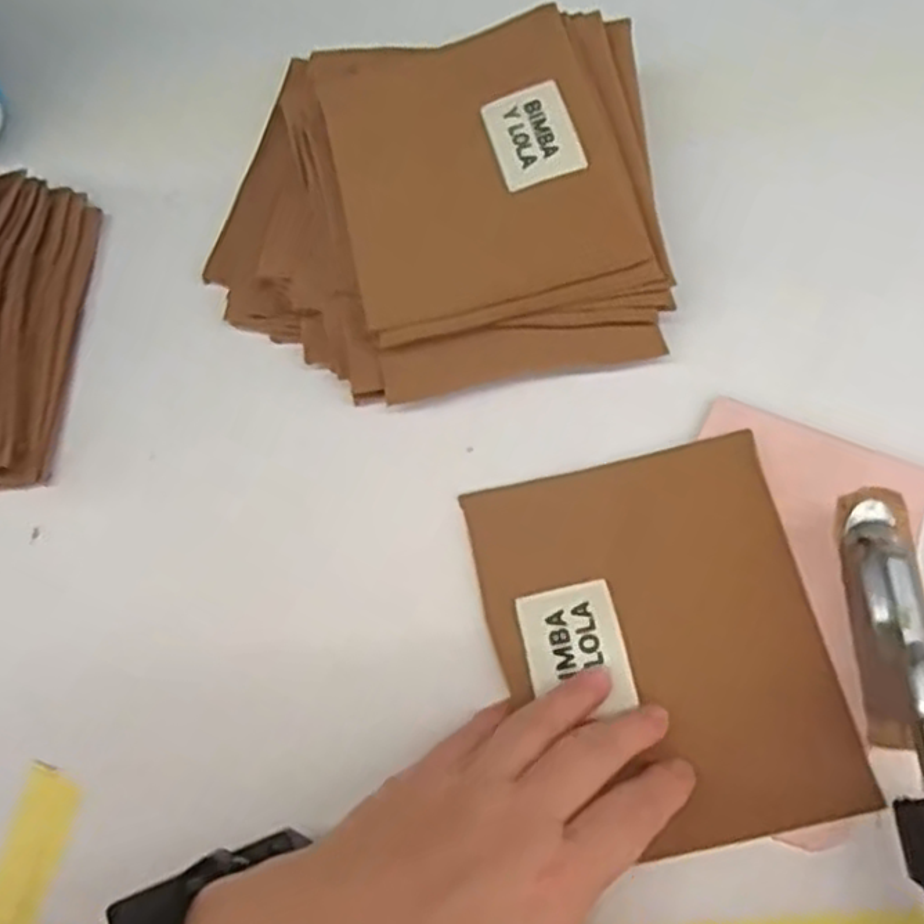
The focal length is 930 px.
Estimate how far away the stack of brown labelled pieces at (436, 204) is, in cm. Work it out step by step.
Endpoints: (203, 269), (672, 269)
Actual size ~ 24.4 cm
Apparent size = 672 - 203 = 469 px
Distance from the camera = focal length * actual size / apparent size = 930 * 24.4 / 469 = 48.4 cm
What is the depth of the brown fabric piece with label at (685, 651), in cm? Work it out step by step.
Endpoints: (595, 466), (731, 844)
Actual size ~ 17.1 cm
Apparent size = sqrt((731 - 595)**2 + (844 - 466)**2) = 402 px
Distance from the camera = focal length * actual size / apparent size = 930 * 17.1 / 402 = 39.6 cm
